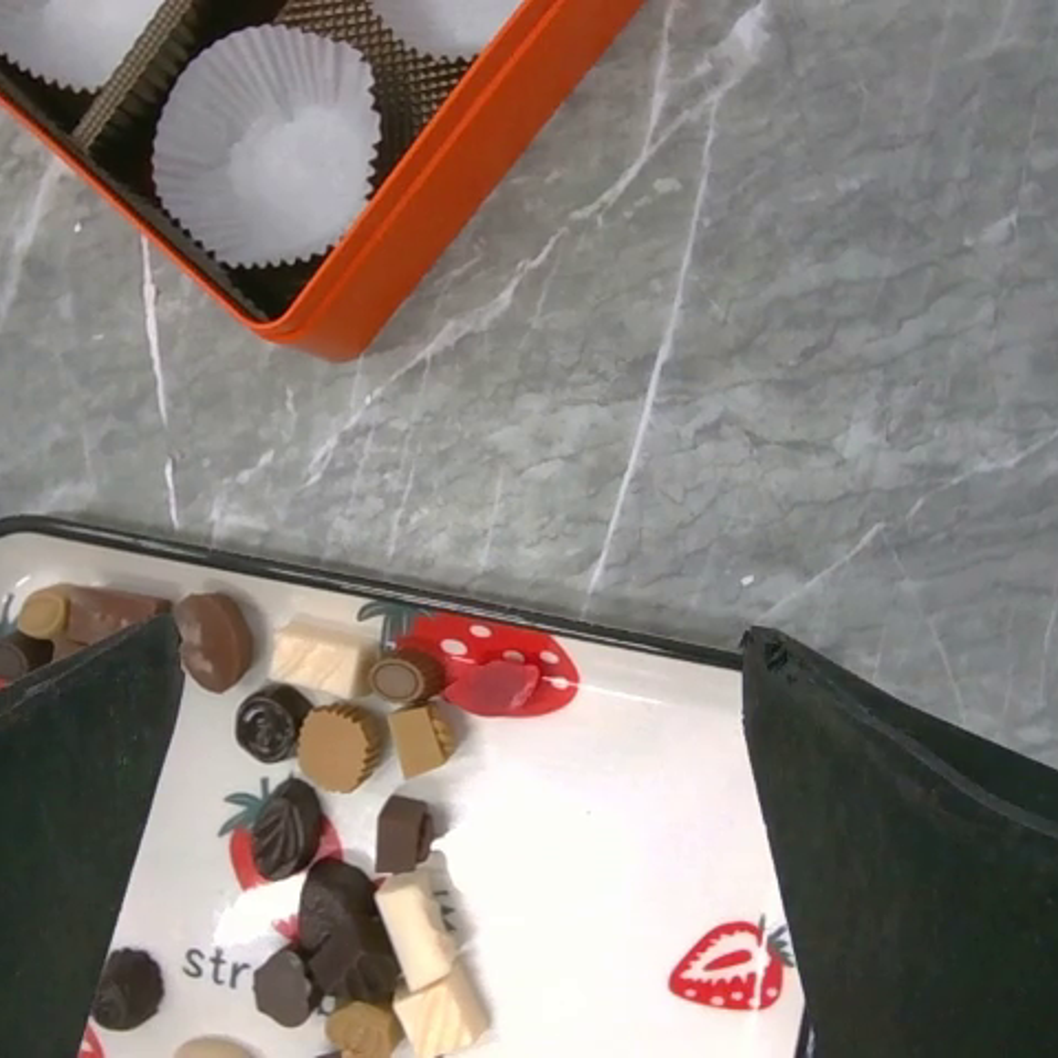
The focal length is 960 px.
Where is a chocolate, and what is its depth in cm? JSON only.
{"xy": [274, 710], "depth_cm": 34.7}
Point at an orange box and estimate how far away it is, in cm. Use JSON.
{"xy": [527, 71], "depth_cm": 29.7}
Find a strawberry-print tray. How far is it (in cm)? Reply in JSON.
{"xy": [605, 882], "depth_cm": 33.3}
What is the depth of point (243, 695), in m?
0.36
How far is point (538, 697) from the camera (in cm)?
33.5
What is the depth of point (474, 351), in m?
0.34
